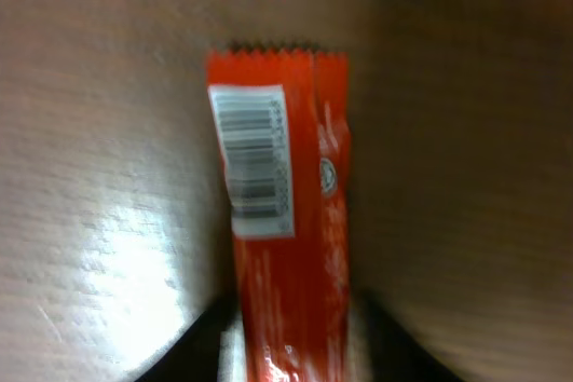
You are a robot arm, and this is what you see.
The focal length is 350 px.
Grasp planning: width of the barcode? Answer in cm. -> 1.5
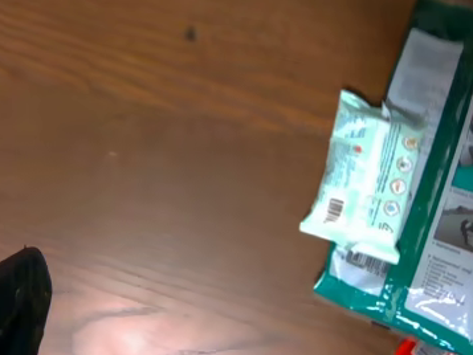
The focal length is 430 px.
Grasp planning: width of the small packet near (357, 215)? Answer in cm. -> 7.1
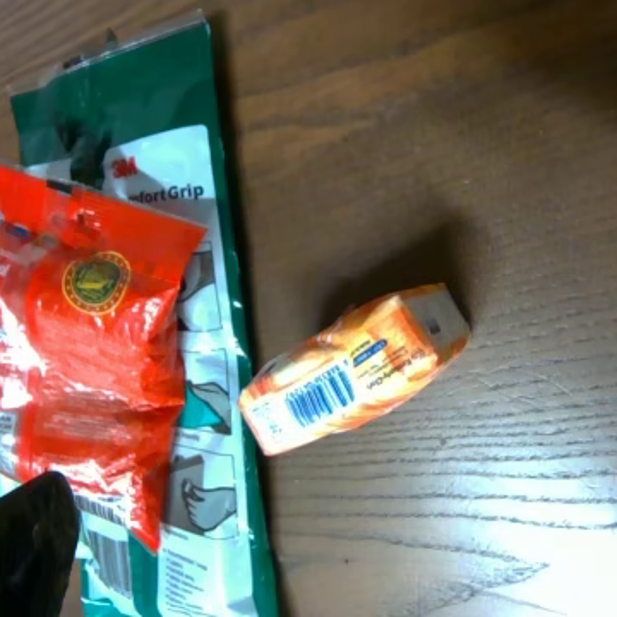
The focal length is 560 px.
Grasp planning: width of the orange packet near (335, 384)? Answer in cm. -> 3.2
